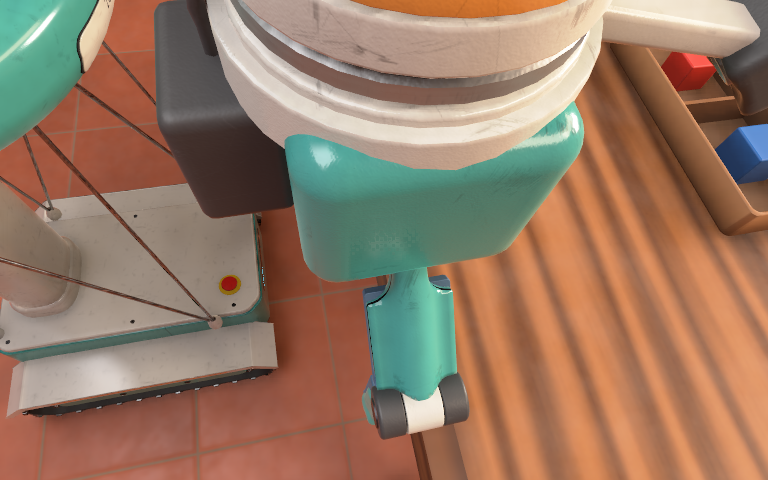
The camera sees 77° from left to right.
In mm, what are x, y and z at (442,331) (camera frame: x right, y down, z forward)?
(16, 25, 133)

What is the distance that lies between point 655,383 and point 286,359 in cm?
96.2

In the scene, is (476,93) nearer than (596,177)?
Yes

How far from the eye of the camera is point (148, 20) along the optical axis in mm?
1730

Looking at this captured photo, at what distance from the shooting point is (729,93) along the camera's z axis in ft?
1.715

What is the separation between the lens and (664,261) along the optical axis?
428 mm

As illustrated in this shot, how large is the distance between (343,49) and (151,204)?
4.208 feet

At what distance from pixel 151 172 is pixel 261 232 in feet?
1.285

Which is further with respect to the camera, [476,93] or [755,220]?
[755,220]

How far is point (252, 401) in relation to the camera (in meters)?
1.151

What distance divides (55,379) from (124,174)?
2.120ft

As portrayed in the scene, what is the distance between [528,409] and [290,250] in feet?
3.468

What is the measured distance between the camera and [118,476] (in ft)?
3.470

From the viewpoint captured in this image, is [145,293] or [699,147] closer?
[699,147]

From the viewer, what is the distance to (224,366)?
1034 millimetres

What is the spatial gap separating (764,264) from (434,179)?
1.604ft

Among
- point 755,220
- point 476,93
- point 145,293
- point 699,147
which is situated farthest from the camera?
point 145,293

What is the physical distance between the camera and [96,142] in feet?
4.812

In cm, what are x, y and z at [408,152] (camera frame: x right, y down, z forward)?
(0.4, -1.3, 7.2)

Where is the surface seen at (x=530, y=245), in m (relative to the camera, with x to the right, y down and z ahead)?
(0.129, 0.005, 0.425)

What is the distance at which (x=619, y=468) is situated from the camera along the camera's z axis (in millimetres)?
344

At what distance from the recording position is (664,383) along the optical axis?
1.232ft

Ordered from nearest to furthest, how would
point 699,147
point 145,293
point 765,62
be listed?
1. point 765,62
2. point 699,147
3. point 145,293
